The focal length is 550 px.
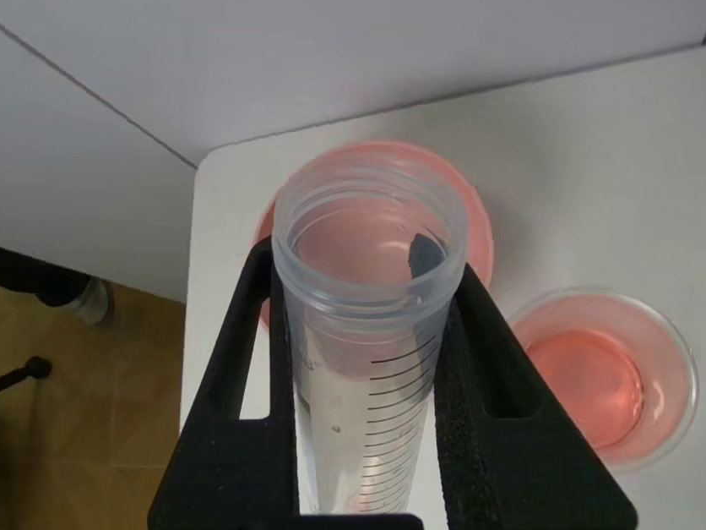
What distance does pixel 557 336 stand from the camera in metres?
0.346

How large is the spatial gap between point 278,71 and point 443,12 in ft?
0.372

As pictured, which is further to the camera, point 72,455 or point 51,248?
point 72,455

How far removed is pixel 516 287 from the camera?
1.204 ft

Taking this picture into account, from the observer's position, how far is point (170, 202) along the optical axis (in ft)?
1.914

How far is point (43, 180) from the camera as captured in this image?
507 mm

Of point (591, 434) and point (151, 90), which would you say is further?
point (151, 90)

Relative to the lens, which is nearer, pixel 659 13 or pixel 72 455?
pixel 659 13

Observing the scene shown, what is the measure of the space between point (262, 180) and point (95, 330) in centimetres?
117.8

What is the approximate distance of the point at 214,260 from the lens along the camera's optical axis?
0.449 metres

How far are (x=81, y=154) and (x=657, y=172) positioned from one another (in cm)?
44.4

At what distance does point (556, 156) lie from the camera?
0.379m

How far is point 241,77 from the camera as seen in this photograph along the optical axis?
1.217 ft

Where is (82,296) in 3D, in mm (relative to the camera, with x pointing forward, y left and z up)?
(1338, 693, -80)

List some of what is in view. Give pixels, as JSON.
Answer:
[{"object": "bowl", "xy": [476, 224]}, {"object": "beaker", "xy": [607, 375]}]

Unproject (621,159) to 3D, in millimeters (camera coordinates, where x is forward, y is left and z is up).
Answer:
(365, -172, 68)

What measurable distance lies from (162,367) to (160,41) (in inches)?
44.23

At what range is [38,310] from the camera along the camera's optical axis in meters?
1.518
